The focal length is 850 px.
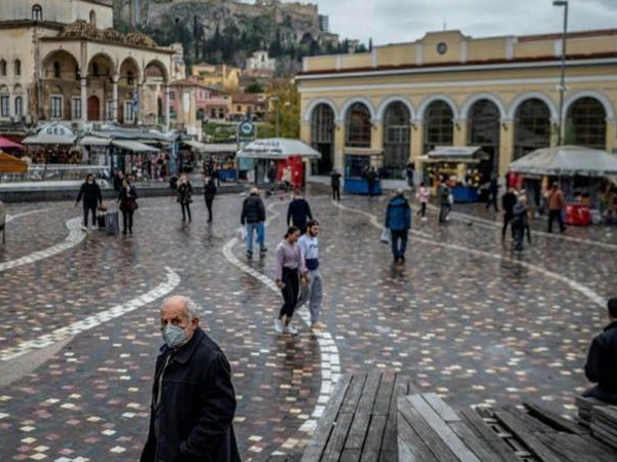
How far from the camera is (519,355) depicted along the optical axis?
1119cm

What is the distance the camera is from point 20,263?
58.0 feet

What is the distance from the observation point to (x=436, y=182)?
43596 mm

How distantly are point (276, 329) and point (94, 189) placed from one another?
14.4 m

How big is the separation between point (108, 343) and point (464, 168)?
34530 millimetres

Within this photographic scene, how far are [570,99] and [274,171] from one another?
56.9ft

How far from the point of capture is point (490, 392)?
949 centimetres

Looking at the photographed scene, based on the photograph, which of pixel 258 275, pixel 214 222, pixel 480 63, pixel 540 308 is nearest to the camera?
pixel 540 308

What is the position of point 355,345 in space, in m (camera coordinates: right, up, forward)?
(0.63, -1.55, 11.54)

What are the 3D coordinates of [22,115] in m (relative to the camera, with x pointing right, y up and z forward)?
(-20.89, 8.44, 61.50)

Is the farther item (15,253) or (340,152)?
(340,152)

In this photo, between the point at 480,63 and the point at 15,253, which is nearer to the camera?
the point at 15,253

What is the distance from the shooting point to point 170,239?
22675mm

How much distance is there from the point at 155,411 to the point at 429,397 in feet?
8.70

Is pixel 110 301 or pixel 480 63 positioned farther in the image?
pixel 480 63

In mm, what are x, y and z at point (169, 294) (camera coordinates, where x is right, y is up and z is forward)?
(-2415, -1096, 14675)

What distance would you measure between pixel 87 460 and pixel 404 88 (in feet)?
158

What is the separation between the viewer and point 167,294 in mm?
14721

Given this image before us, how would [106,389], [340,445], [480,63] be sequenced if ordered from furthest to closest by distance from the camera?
[480,63] → [106,389] → [340,445]

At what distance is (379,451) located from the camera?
5.93 metres

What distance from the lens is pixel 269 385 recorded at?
31.1ft

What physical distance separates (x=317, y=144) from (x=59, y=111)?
775 inches

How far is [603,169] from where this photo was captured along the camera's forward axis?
29.3 m
